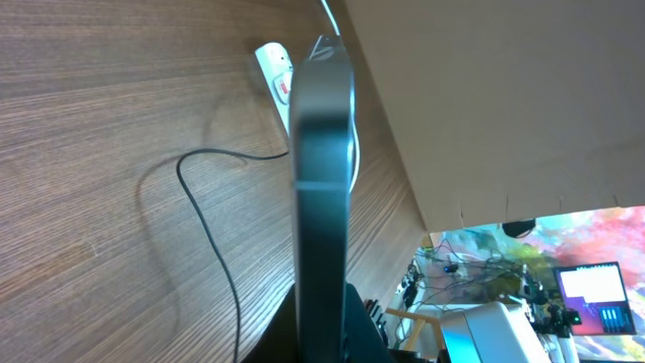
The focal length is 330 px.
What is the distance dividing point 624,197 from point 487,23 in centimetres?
48.3

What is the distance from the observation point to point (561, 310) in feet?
6.002

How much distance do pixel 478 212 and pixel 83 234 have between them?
2.825 feet

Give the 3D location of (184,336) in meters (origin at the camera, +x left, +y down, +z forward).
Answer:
(0.155, 0.173, 0.367)

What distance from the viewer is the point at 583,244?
1.987 meters

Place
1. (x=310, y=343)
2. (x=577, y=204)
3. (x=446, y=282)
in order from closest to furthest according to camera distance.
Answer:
(x=310, y=343) → (x=577, y=204) → (x=446, y=282)

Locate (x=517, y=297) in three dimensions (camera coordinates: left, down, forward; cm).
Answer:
(-115.0, 68.3, 191.9)

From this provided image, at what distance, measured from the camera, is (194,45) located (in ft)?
1.505

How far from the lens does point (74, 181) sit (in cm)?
31.6

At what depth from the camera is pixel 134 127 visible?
1.219 feet

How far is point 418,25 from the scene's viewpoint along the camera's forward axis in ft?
2.573

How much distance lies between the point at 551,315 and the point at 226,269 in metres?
2.031

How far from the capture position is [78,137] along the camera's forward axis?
1.069 ft

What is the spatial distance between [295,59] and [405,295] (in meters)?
2.053

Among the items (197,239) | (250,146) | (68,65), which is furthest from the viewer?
(250,146)

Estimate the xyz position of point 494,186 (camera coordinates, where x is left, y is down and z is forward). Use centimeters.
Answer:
(-43.7, 1.3, 83.4)

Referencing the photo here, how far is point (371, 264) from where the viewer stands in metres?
0.701

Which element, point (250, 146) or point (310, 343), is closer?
point (310, 343)

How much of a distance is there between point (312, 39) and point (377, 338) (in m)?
0.721

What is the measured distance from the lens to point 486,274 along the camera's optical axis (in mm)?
2196

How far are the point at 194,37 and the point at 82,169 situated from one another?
24.2cm

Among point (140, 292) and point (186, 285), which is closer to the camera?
point (140, 292)

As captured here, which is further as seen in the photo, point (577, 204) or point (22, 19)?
point (577, 204)
